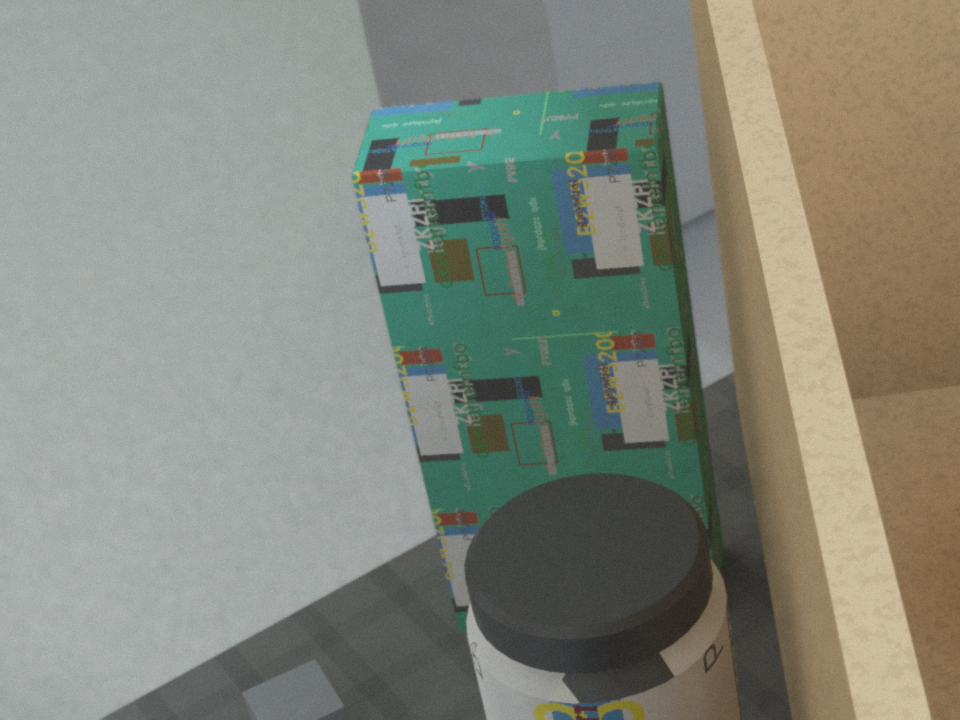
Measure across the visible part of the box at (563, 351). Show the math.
Physical size ≈ 8.8 cm
Edges: (398, 373), (695, 334)
Size in pixels = √((695 - 398)² + (373 - 334)²) = 300 px
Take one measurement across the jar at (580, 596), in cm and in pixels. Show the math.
Physical size ≈ 6.3 cm
Edges: (469, 596), (726, 596)
Size in pixels = 726 - 469 = 257 px
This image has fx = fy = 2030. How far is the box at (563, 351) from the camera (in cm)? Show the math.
Distance = focal length × physical size / size in pixels = 2030 × 8.8 / 300 = 59.5 cm
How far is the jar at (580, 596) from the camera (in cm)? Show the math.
Distance = focal length × physical size / size in pixels = 2030 × 6.3 / 257 = 49.8 cm
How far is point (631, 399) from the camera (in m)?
0.584
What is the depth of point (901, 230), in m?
0.666
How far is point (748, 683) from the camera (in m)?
0.609
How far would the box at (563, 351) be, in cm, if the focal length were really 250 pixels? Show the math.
Distance = focal length × physical size / size in pixels = 250 × 8.8 / 300 = 7.3 cm
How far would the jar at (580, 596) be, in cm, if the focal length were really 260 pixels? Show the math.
Distance = focal length × physical size / size in pixels = 260 × 6.3 / 257 = 6.4 cm
